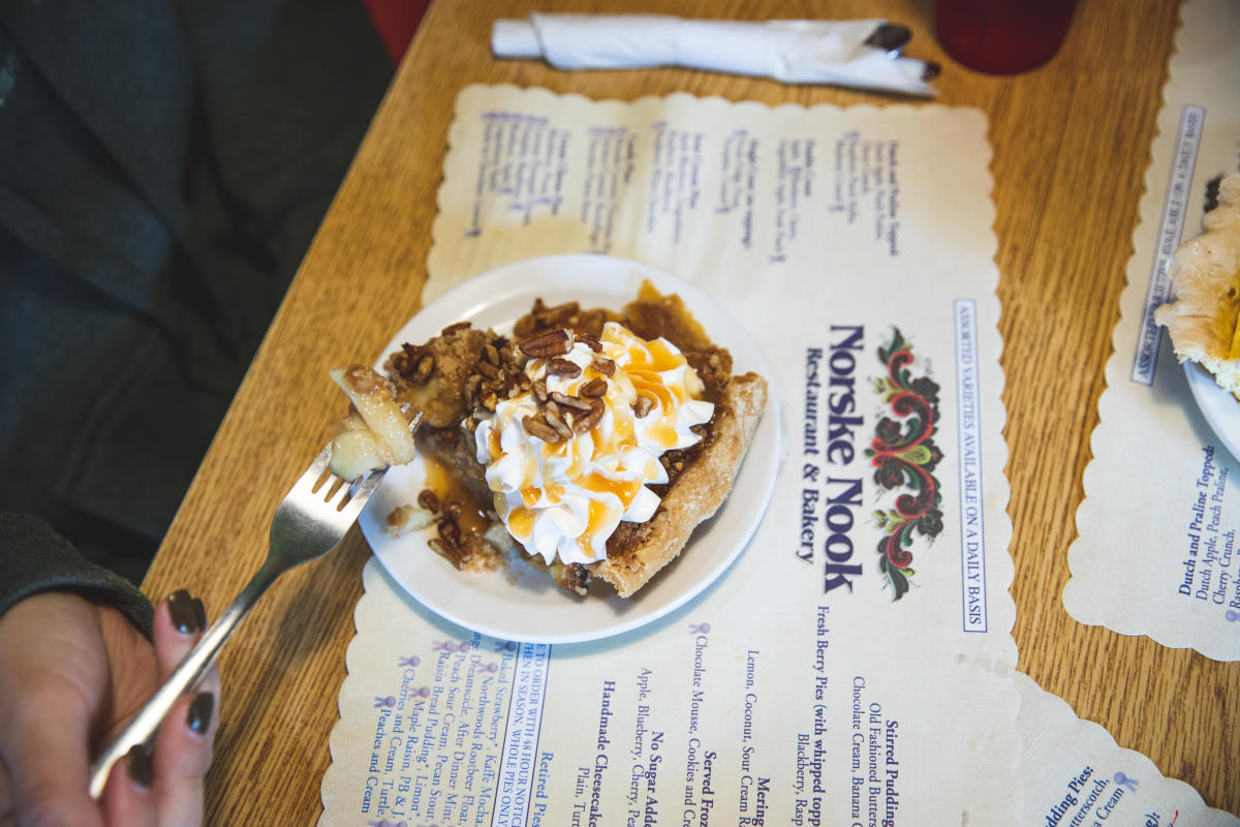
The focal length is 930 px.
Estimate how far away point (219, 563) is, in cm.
40.0
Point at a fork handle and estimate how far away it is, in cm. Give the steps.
Location: (182, 676)
Endpoints: (91, 795), (279, 561)
Span in the image = √((279 - 91)² + (795 - 561)²) = 300 px
Actual span ≈ 10.2 cm
Distance = focal length × actual span / span in the image = 930 × 10.2 / 300 = 31.6 cm
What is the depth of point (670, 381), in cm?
37.5
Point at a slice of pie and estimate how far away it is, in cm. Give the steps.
Location: (564, 435)
Endpoints: (337, 442), (754, 428)
Span in the image = √((754 - 337)² + (442 - 428)²) = 417 px
Actual span ≈ 16.5 cm
Distance = focal length × actual span / span in the image = 930 × 16.5 / 417 = 36.8 cm
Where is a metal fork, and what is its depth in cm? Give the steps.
Location: (286, 549)
Endpoints: (91, 795), (378, 470)
Span in the image = √((378 - 91)² + (795 - 470)²) = 434 px
Actual span ≈ 16.8 cm
Distance = focal length × actual span / span in the image = 930 × 16.8 / 434 = 36.0 cm
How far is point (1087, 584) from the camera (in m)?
0.373
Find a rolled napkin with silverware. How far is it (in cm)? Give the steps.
Location: (725, 48)
Endpoints: (491, 32), (937, 66)
Span in the image = √((937 - 491)² + (66 - 32)²) = 447 px
Actual span ≈ 23.1 cm
Distance = focal length × actual span / span in the image = 930 × 23.1 / 447 = 48.1 cm
